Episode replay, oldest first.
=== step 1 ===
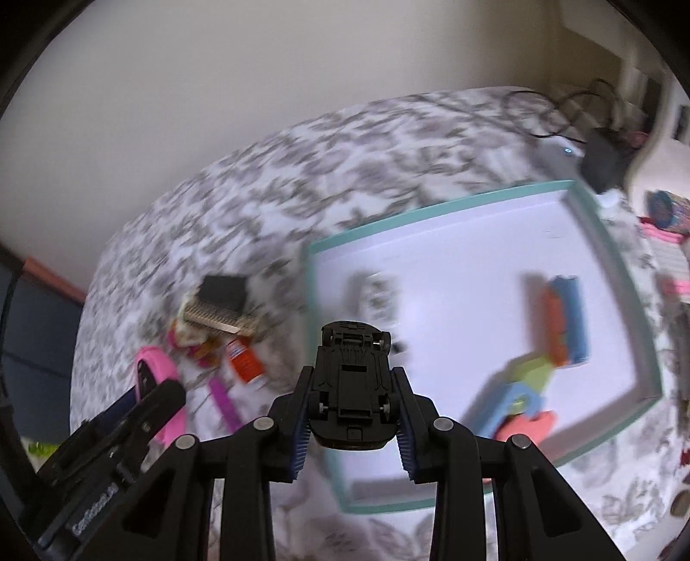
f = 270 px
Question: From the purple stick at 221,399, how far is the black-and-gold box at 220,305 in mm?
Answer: 96

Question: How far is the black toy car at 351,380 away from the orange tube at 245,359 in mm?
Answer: 165

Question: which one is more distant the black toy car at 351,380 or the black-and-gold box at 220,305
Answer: black-and-gold box

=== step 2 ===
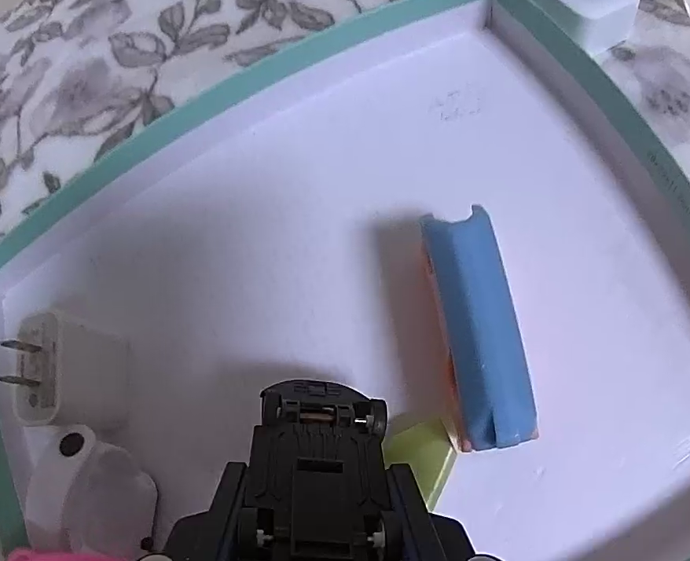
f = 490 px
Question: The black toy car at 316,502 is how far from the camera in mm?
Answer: 96

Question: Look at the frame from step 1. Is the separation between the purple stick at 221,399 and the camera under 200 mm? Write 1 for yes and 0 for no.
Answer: 0

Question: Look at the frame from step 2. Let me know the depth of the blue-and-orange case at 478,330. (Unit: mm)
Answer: 118

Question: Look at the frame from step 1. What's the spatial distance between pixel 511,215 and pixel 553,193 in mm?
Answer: 63

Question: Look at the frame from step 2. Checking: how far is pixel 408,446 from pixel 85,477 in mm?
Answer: 104

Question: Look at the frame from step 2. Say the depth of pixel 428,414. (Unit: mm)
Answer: 153

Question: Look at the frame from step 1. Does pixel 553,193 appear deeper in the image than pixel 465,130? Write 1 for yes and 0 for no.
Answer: 0

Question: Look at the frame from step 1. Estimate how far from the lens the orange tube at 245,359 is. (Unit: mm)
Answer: 235

